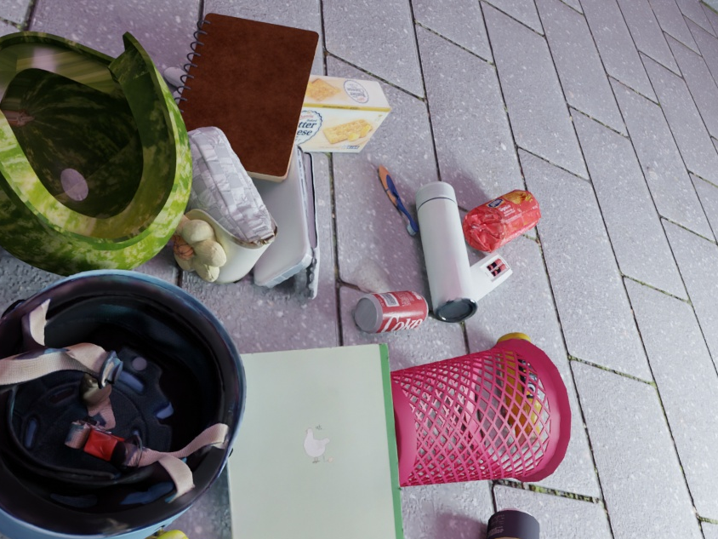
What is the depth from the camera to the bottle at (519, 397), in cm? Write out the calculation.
Edge pixels: (510, 332), (527, 441)
Actual size across the view ≈ 15.9 cm
Size in the image = √((527 - 510)² + (441 - 332)²) = 110 px
Focal length ≈ 780 px
Depth = focal length · actual size / size in the image = 780 · 15.9 / 110 = 112.7 cm
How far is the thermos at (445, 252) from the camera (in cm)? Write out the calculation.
Edge pixels: (434, 182), (456, 322)
Actual size across the view ≈ 21.7 cm
Size in the image = √((456 - 434)² + (322 - 182)²) = 142 px
Depth = focal length · actual size / size in the image = 780 · 21.7 / 142 = 119.2 cm
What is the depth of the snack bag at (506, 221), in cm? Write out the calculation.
Edge pixels: (465, 240), (535, 198)
Actual size across the view ≈ 13.8 cm
Size in the image = √((535 - 465)² + (240 - 198)²) = 82 px
Depth = focal length · actual size / size in the image = 780 · 13.8 / 82 = 131.3 cm
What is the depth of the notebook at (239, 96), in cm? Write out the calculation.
Edge pixels: (288, 26), (254, 177)
Actual size across the view ≈ 20.4 cm
Size in the image = √((288 - 254)² + (177 - 26)²) = 155 px
Depth = focal length · actual size / size in the image = 780 · 20.4 / 155 = 102.7 cm
